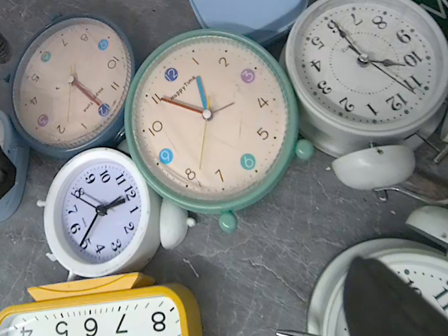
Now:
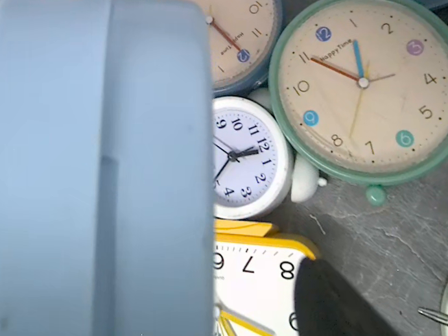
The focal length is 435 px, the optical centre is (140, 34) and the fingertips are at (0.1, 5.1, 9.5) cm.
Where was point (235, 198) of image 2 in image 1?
[105, 254]
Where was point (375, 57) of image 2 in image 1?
[216, 89]
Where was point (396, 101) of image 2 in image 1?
[237, 127]
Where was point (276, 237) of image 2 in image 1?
[145, 287]
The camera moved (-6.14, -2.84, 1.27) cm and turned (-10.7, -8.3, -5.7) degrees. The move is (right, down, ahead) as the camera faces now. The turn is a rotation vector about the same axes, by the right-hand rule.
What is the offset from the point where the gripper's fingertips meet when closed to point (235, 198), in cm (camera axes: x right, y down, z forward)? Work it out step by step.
Same point in image 1: (105, 254)
Lens distortion: small
With the camera's turn undone = (105, 254) rotated by (10.7, 8.3, 5.7) degrees = (152, 158)
Parallax in x = 152 − 235 = -83 px
Pixels from centre = 152 − 140 = 12 px
Depth = (focal length × move right − pixels from centre × move ahead) / parallax = (435 × (-6.14) − 12 × 1.27) / (-83) = (-2670.9 − 15.24) / (-83) = -2686.14 / (-83) = 32.4 cm
Right of the camera ≈ 7.1 cm
Down from the camera ≈ 11.4 cm
Offset = (right, down, depth) − fingertips = (7.1, 11.4, 32.4) − (0.1, 5.1, 9.5) = (7.0, 6.3, 22.9) cm
Between the fingers? no
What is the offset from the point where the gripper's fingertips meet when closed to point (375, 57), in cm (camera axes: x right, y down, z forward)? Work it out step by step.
Same point in image 1: (216, 89)
Lens distortion: small
With the camera's turn undone = (216, 89) rotated by (10.7, 8.3, 5.7) degrees = (280, 19)
Parallax in x = 280 − 375 = -95 px
Pixels from centre = 280 − 140 = 140 px
Depth = (focal length × move right − pixels from centre × move ahead) / parallax = (435 × (-6.14) − 140 × 1.27) / (-95) = (-2670.9 − 177.8) / (-95) = -2848.7 / (-95) = 30.0 cm
Right of the camera = (x − centre x) × depth / focal length = (375 − 140) × 30.0 / 435 = 16.2 cm
Down from the camera = (y − centre y) × depth / focal length = (57 − 34) × 30.0 / 435 = 1.6 cm
Offset = (right, down, depth) − fingertips = (16.2, 1.6, 30.0) − (0.1, 5.1, 9.5) = (16.1, -3.5, 20.5) cm
Between the fingers? no
